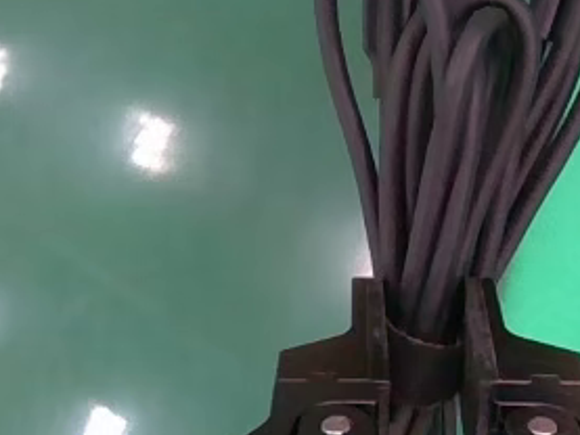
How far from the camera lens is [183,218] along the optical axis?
1.912 ft

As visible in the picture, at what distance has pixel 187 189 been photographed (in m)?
0.578

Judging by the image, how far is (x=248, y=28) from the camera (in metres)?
0.533

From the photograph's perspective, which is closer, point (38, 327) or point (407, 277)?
point (407, 277)

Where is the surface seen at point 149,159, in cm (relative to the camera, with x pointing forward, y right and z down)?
(60.3, -8.9, -3.6)

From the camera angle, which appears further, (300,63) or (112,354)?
(112,354)

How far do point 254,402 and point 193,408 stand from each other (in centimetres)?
6.0

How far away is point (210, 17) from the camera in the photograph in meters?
0.553

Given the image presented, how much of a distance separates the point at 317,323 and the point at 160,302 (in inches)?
5.59

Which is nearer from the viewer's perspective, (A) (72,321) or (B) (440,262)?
(B) (440,262)

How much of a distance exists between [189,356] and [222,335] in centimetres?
3.7

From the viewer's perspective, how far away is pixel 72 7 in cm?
64.6

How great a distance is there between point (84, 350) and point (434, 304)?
55.1 centimetres

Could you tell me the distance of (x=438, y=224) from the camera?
156 mm

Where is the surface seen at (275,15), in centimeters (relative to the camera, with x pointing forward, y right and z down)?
(51.8, -0.7, -11.1)

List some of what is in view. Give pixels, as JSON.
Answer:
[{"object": "data cable", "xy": [467, 97]}]

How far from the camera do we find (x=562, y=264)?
1.362 feet

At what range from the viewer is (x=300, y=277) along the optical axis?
51.6 centimetres
